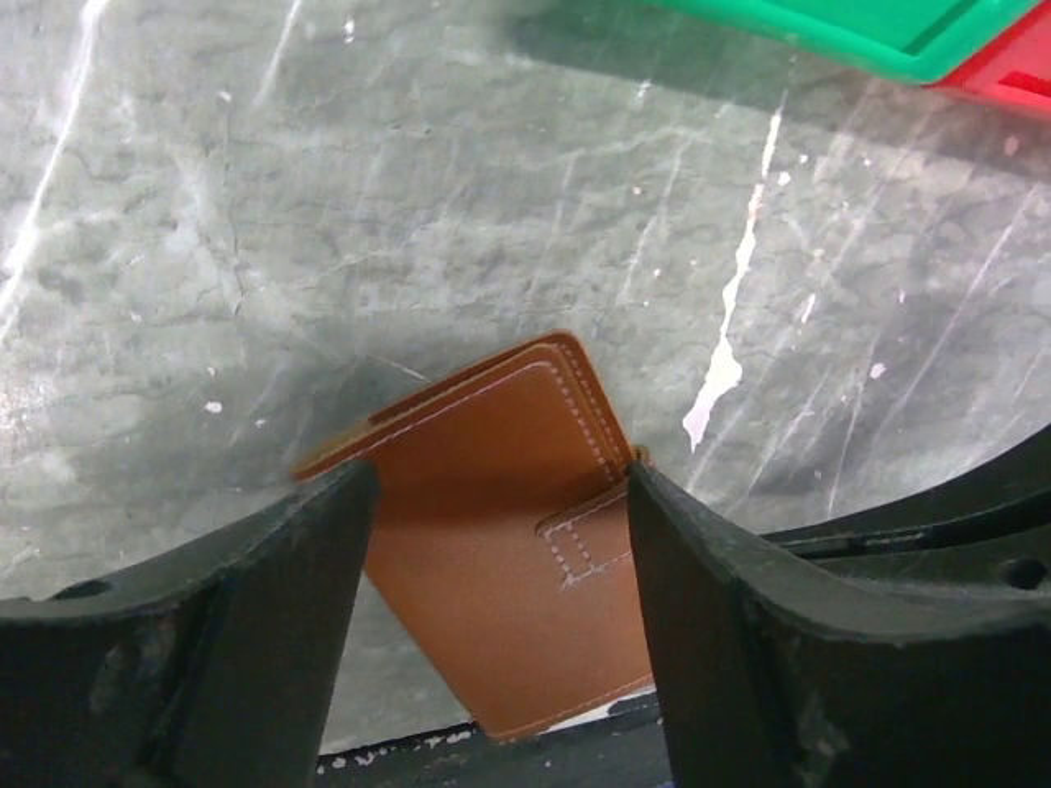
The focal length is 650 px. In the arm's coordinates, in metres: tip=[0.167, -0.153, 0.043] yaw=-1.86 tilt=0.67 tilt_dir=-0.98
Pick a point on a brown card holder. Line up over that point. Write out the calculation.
Brown card holder: at (501, 565)
Spot straight below the gripper: (519, 470)
Offset right in the picture ≈ -0.005 m
Offset up in the picture ≈ -0.026 m
Picture right, in the arm's axes = (cos(yaw), sin(yaw)) = (cos(-1.86), sin(-1.86)) = (-0.285, -0.958)
Picture up, in the arm's axes = (-sin(yaw), cos(yaw)) = (0.958, -0.285)
Move = offset right × picture right + offset up × picture up = -0.005 × (-0.285, -0.958) + (-0.026) × (0.958, -0.285) = (-0.023, 0.012) m
Target = tip + move = (0.167, -0.153) + (-0.023, 0.012) = (0.144, -0.141) m
Length of the move = √((-0.023)² + 0.012²) = 0.026 m
Lined up to begin with (within 0.02 m)? 0.026 ≥ 0.02, so no
